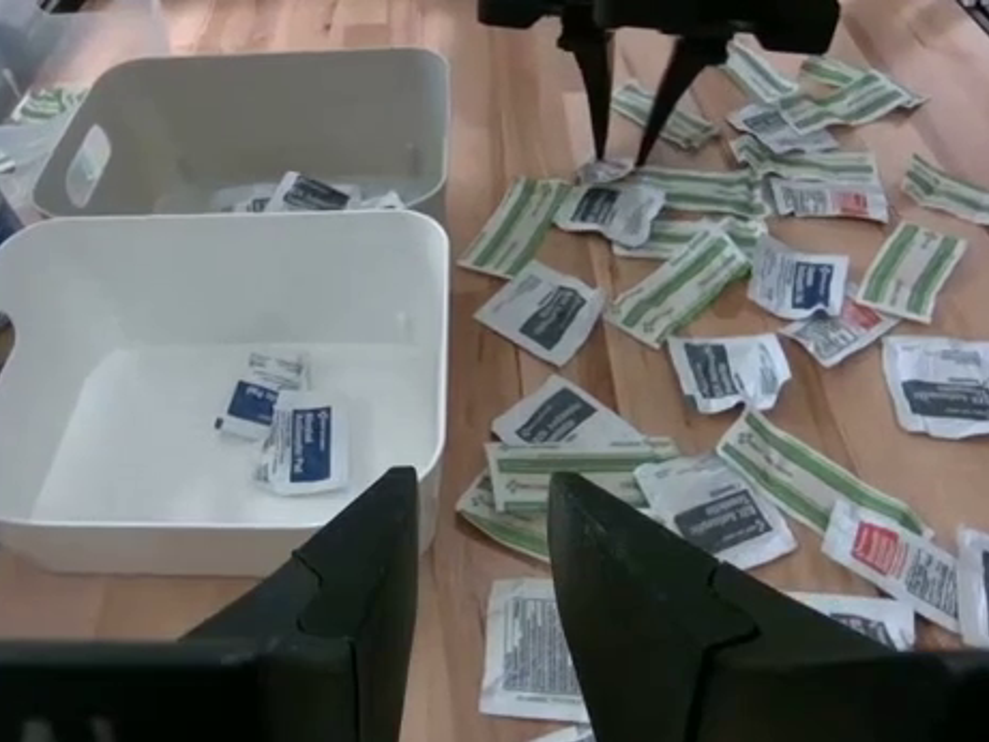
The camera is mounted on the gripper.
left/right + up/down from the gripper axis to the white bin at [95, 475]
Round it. left by 16 cm and down by 9 cm
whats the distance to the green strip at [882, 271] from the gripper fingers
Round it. 36 cm
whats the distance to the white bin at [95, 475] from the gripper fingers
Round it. 26 cm
